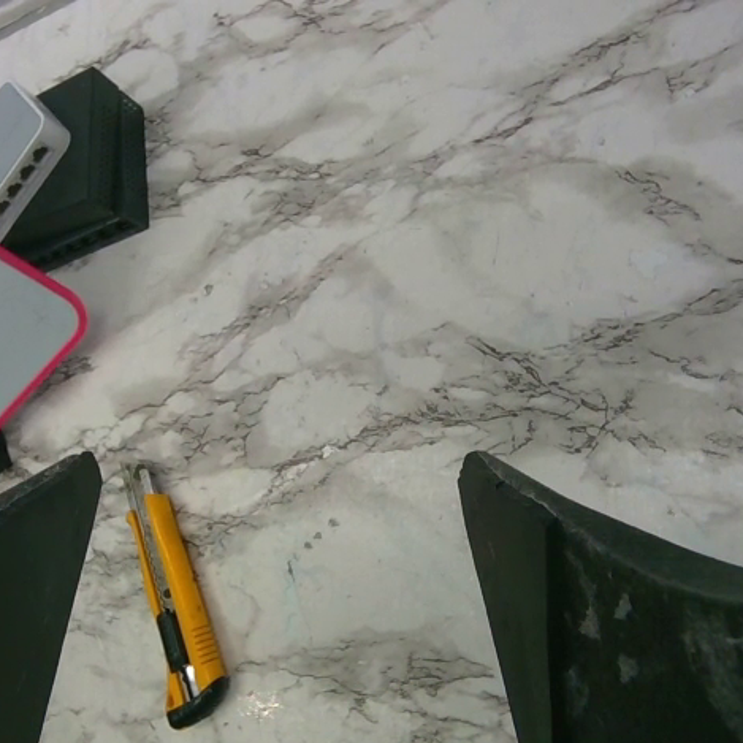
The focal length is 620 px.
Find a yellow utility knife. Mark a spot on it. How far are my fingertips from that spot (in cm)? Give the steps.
Where the fingertips would meet: pixel (276, 466), depth ≈ 14.9 cm
Yellow utility knife: pixel (198, 680), depth ≈ 32.5 cm
Forward = object depth − fingertip depth = 32.5 − 14.9 = 17.6 cm
Right of the fingertips ≈ -4.8 cm
Down from the fingertips ≈ 13.6 cm
Straight-line distance = √(forward² + right² + down²) = √(17.6² + (-4.8)² + 13.6²) = 22.8 cm
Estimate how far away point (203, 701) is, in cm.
32.4
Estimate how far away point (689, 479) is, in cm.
25.4
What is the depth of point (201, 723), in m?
0.339
